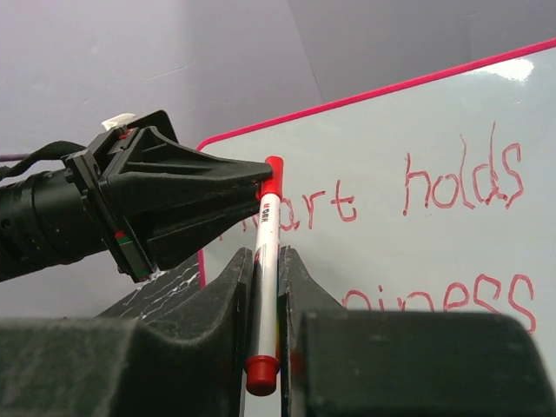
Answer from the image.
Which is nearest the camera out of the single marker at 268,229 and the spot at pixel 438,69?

The single marker at 268,229 sits closer.

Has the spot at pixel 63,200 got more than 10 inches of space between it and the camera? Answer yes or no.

No

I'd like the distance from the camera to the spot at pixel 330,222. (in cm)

The depth is 30.6 centimeters.

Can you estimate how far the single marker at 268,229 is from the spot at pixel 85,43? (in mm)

Close to 661 millimeters.

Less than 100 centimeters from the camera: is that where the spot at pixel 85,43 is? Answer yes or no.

Yes

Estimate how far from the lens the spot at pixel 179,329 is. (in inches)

It's 2.8 inches away.

